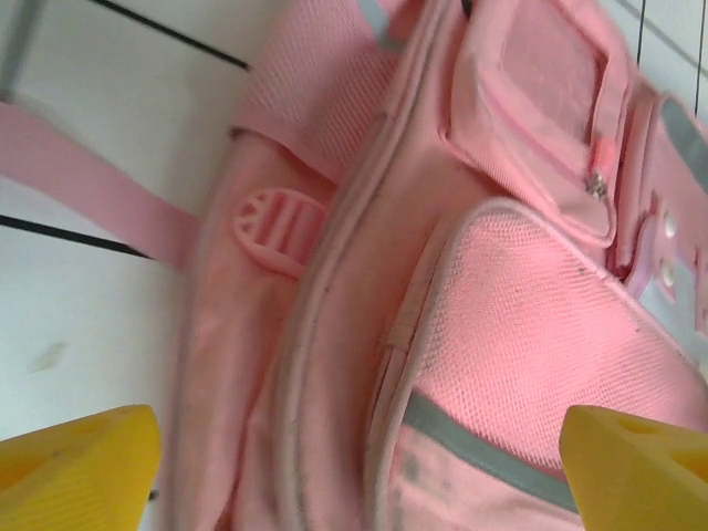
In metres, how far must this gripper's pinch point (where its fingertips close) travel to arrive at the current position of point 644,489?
0.052

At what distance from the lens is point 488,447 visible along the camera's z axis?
146mm

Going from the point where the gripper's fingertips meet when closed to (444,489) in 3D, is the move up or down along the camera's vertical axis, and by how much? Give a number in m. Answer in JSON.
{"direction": "down", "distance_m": 0.035}

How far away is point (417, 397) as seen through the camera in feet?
0.441

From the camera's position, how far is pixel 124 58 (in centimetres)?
18.6

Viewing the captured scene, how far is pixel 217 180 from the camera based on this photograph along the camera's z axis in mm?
198

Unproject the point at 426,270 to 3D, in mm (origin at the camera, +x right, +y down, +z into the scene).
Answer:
(25, 1, 148)

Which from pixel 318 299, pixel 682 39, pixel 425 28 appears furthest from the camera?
pixel 682 39

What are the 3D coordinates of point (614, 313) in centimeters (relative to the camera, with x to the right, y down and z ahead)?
(11.6, 2.0, 19.1)

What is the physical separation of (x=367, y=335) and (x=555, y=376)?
0.258ft

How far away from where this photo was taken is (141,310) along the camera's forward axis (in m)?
0.185

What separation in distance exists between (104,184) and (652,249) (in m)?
0.274

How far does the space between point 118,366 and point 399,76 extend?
0.543 feet

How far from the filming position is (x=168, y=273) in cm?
19.0

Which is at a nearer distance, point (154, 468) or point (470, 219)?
point (154, 468)

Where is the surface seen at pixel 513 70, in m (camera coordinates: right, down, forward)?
(0.079, -0.096, 0.212)

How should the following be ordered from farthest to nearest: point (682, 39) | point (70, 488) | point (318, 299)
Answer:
point (682, 39)
point (318, 299)
point (70, 488)

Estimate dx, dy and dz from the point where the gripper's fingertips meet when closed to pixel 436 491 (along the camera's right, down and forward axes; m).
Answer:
(0.025, 0.035, 0.041)

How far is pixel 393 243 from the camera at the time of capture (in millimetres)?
158

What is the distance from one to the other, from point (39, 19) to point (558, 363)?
0.246m

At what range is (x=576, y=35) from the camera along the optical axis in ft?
0.811

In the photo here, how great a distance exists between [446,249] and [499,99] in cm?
9.4

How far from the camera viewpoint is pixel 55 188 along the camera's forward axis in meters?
0.172

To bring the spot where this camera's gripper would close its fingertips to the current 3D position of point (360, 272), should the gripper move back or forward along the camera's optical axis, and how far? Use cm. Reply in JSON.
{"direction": "forward", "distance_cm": 5.9}

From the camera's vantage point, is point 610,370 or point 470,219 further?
point 610,370

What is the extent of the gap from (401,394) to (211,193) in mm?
123
